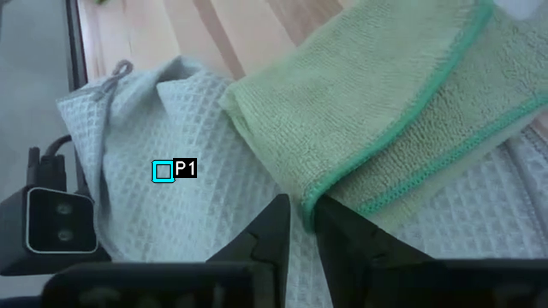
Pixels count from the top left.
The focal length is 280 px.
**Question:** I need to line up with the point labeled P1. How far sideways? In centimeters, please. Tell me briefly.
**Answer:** Should be 9.3cm left.

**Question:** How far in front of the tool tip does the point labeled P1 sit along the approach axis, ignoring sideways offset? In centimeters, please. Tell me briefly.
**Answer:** Roughly 9.1cm.

